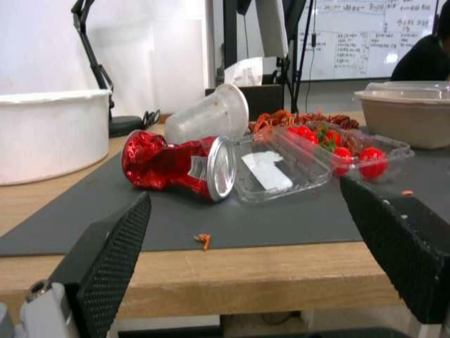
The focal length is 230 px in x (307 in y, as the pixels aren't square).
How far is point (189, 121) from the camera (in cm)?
36.7
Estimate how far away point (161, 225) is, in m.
0.215
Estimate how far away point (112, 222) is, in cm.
8.8
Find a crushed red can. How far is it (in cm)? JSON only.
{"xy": [200, 165], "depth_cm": 24.2}
